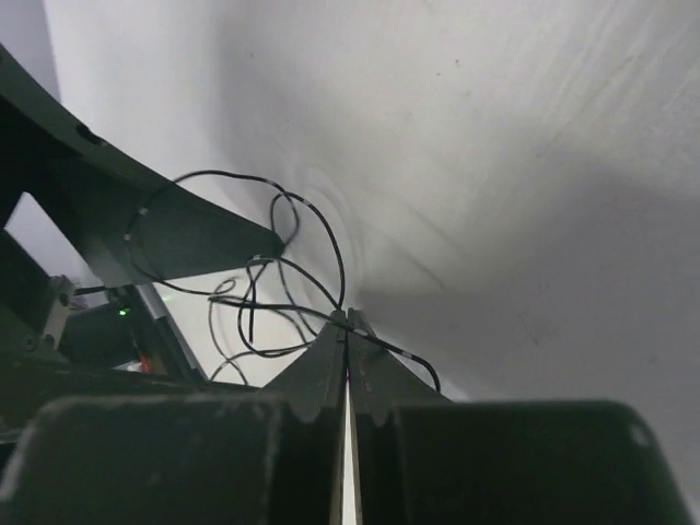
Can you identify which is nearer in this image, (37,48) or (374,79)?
(374,79)

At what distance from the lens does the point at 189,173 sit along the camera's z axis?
0.24 metres

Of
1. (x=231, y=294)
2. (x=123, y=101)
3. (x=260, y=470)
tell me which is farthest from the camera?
(x=123, y=101)

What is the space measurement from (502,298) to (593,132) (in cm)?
4.3

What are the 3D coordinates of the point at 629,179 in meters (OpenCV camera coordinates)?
(0.052, -0.017, 0.080)

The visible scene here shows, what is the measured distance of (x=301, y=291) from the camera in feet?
0.59

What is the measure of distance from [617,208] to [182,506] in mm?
88

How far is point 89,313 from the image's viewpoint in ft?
1.30

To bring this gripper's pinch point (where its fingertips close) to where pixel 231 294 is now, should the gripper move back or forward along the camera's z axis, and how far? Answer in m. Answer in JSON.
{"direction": "forward", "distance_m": 0.089}

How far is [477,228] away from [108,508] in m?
0.10

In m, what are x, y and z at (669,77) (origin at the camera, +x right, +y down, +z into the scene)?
(0.054, -0.032, 0.072)

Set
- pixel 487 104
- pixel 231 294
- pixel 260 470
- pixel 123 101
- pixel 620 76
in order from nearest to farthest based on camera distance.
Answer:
pixel 260 470, pixel 620 76, pixel 487 104, pixel 231 294, pixel 123 101

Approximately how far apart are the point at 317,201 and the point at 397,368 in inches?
3.18

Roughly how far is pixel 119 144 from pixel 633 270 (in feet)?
1.18

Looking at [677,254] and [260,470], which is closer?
[260,470]

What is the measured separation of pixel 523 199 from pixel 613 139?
0.84 inches

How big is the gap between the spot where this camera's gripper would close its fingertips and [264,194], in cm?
6.9

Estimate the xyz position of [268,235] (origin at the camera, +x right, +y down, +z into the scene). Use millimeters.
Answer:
(-34, -13, 173)

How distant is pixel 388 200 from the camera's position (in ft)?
0.42

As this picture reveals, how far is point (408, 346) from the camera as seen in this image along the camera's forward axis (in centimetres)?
13.8

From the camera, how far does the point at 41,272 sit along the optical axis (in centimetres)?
16.6

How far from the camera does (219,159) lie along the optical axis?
207mm

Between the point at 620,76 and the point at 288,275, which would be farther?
the point at 288,275

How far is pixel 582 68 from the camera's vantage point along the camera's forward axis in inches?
3.18

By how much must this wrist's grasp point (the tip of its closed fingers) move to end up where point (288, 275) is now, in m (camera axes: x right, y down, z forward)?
(-0.026, -0.015, 0.035)

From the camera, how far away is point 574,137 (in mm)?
85

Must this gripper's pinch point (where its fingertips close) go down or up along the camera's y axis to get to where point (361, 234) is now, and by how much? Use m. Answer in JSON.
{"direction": "up", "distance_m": 0.029}
